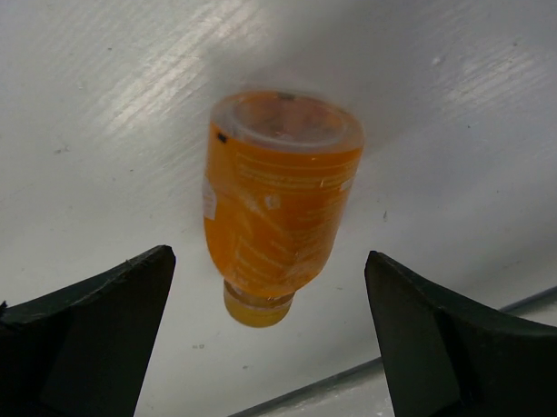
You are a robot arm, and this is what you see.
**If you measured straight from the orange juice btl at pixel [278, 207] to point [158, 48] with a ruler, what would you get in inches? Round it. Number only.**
4

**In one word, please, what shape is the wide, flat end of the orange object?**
Round

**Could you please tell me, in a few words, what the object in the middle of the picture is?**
A bottle

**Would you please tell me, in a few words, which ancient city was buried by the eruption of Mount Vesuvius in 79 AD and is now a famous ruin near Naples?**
Pompeii

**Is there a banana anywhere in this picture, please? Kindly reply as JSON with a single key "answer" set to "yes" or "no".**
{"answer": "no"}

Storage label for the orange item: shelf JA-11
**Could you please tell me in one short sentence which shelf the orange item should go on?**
It should go on shelf JA-11.

